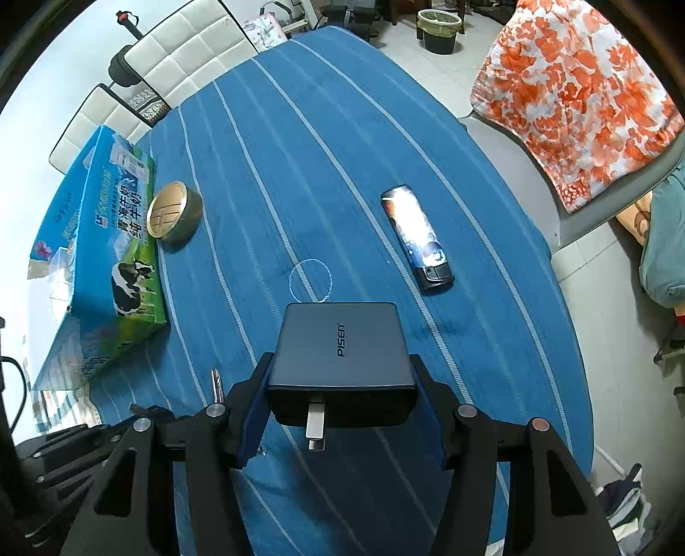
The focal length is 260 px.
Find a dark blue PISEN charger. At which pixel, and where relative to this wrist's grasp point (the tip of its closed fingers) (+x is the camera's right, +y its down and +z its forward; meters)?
(343, 347), offset (0.000, -0.013, -0.020)

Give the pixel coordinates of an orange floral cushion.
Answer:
(574, 94)

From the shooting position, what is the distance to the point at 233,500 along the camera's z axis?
43 millimetres

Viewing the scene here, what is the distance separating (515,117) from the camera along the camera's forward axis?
393mm

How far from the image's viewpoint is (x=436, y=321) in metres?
0.173

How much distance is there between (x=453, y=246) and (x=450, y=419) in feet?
0.455

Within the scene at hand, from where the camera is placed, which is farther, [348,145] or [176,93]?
[176,93]

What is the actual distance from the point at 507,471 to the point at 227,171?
1.231ft

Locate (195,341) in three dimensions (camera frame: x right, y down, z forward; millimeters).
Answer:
(-132, 47, 213)

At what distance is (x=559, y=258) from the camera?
0.732m

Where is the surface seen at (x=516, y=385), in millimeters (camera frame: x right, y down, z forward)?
(130, 70, 152)

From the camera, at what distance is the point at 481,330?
16.5cm

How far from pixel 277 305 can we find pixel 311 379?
0.373 ft

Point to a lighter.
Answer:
(418, 238)

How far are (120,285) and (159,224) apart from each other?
0.078 metres

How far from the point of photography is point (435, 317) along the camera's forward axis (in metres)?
0.174

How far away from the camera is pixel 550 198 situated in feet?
1.361

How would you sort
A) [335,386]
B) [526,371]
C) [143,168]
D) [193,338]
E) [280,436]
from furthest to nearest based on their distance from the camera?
1. [143,168]
2. [193,338]
3. [280,436]
4. [526,371]
5. [335,386]

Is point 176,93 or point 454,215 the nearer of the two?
point 454,215

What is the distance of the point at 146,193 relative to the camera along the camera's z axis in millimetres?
239
